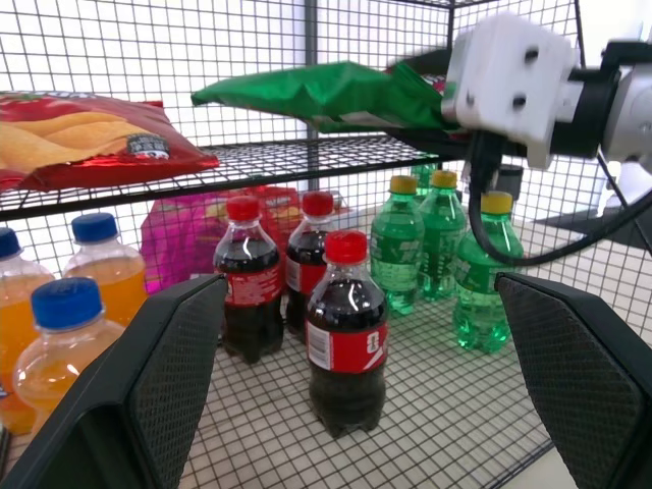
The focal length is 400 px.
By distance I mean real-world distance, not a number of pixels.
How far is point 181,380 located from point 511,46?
16.7 cm

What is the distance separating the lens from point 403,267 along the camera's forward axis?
433 mm

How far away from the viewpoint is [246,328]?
14.43 inches

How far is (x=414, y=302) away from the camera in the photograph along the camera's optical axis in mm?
492

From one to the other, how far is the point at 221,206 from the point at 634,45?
430mm

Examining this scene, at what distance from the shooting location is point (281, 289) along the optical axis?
0.382 m

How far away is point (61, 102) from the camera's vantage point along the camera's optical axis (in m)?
0.190

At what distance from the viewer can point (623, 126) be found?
0.173 metres

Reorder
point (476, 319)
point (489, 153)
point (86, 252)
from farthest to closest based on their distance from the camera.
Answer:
1. point (476, 319)
2. point (86, 252)
3. point (489, 153)

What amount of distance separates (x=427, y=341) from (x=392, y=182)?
0.173 meters

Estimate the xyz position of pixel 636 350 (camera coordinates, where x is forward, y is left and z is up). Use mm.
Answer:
(64, -51, -17)

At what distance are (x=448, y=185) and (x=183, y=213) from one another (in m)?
0.322

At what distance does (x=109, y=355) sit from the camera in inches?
2.55

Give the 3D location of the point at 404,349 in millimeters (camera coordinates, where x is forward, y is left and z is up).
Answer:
(410, -82, -105)

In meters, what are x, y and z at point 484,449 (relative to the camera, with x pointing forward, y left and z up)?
(0.294, -0.119, -0.150)

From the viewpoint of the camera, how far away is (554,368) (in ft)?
0.255

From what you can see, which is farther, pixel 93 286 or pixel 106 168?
pixel 93 286

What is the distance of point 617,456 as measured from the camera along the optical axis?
62 mm

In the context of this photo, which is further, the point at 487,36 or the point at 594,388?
the point at 487,36

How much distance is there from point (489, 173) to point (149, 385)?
181mm

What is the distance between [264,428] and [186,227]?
0.260 m

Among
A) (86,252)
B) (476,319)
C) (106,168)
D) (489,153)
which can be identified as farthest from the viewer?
(476,319)

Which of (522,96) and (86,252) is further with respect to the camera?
(86,252)
